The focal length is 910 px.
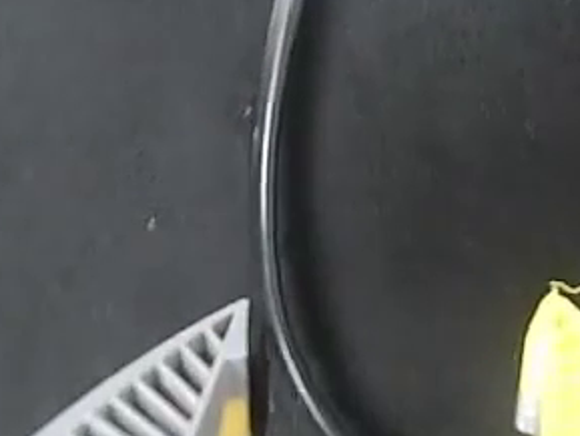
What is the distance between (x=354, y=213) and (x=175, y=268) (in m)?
0.03

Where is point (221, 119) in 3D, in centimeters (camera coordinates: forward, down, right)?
(15.8, -1.7, -1.2)

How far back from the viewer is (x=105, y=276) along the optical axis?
0.16m

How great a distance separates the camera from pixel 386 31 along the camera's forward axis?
156 millimetres

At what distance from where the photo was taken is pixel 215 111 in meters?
0.16

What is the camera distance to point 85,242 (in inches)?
6.30

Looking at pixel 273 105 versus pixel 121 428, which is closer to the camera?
pixel 121 428

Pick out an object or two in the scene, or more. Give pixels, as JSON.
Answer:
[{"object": "black cord", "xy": [269, 179]}]

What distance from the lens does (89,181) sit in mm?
160

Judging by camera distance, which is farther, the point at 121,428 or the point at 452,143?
the point at 452,143

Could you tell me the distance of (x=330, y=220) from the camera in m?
0.16

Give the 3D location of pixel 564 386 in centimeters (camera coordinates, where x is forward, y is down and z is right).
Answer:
(11.3, 2.1, 3.4)

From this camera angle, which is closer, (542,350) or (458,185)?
(542,350)

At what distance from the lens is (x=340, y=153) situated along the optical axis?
0.16 m

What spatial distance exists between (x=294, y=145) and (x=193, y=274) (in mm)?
28

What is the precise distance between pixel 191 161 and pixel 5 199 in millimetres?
34

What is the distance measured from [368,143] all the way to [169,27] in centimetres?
4.0

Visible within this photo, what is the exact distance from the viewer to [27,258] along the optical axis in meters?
0.16
